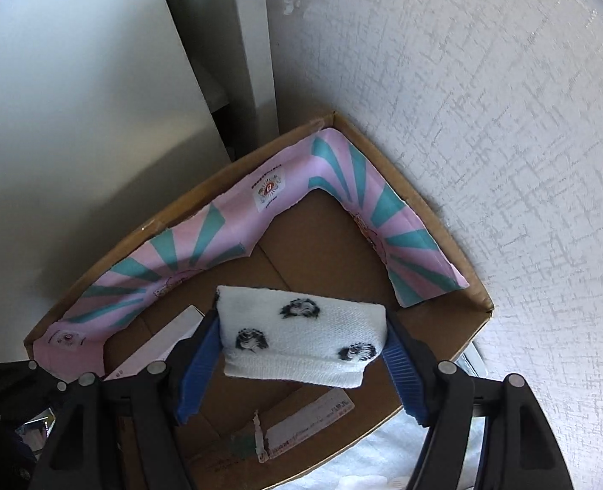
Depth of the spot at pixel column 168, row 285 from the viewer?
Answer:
It's roughly 19.3 cm from the lens.
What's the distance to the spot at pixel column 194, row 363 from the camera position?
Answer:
I'd estimate 7.5 cm.
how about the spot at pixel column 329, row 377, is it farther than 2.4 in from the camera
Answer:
Yes
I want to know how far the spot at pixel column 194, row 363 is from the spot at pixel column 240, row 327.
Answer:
I'd say 2.8 cm.
